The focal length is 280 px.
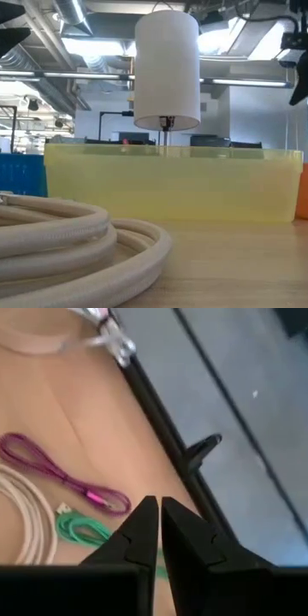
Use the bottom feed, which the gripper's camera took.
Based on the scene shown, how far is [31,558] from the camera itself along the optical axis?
0.256 meters

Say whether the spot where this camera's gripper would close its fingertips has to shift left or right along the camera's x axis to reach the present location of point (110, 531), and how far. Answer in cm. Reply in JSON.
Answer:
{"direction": "left", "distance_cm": 5.1}

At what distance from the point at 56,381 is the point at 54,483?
0.121 metres

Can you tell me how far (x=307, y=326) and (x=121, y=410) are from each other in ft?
8.310

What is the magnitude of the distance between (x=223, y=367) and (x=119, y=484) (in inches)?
68.44

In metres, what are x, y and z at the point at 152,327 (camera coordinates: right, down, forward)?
(-0.010, -0.787, 1.625)

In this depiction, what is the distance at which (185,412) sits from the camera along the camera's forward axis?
1.578 meters

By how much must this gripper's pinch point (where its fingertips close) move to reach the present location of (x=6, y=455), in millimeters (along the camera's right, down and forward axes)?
(-151, -24, 158)

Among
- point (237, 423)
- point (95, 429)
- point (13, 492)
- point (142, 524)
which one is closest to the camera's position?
point (142, 524)

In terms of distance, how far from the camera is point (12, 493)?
10.21 inches

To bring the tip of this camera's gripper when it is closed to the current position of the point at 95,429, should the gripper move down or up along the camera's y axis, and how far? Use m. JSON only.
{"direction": "up", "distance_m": 0.057}

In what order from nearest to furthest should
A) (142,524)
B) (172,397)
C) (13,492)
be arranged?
(142,524)
(13,492)
(172,397)

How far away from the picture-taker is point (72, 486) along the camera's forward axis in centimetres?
29.5

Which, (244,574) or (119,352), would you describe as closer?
(244,574)

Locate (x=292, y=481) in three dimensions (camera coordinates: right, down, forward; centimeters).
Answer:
(91.9, 13.4, 191.9)

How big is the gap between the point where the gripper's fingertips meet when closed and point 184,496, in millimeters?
262

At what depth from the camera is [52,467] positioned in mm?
288

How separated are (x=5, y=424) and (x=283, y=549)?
5.941ft

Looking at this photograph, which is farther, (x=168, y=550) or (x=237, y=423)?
(x=237, y=423)

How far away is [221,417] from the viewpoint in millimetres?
1724

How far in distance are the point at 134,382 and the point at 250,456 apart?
1537mm

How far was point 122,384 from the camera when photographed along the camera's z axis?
1.189 feet

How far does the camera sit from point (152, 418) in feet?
1.196

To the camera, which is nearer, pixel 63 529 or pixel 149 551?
pixel 149 551

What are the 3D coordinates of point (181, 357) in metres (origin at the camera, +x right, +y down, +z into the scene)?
(0.164, -0.631, 1.681)

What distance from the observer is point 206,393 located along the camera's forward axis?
171.1 centimetres

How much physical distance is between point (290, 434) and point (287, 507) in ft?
1.803
